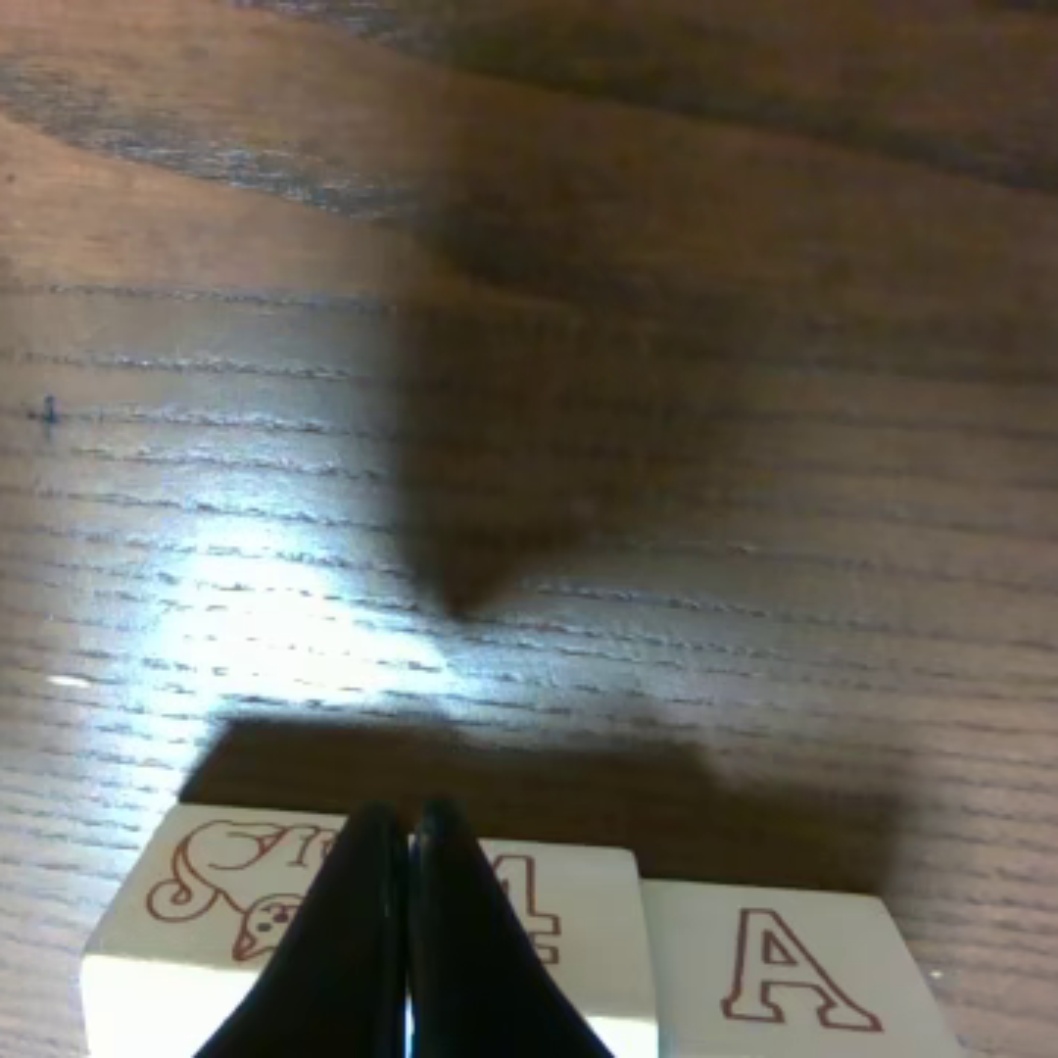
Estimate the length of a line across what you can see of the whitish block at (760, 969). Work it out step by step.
Physical span ≈ 2.9 cm
Opposite edges: (656, 969), (918, 969)
Span in the image = 918 - 656 = 262 px
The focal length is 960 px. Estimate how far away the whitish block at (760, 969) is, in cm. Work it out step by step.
Distance from the camera = focal length × physical span / span in the image = 960 × 2.9 / 262 = 10.6 cm
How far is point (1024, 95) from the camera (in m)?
0.090
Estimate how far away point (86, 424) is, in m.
0.114
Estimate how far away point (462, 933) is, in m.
0.065
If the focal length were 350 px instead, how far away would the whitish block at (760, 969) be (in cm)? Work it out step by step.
Distance from the camera = focal length × physical span / span in the image = 350 × 2.9 / 262 = 3.9 cm
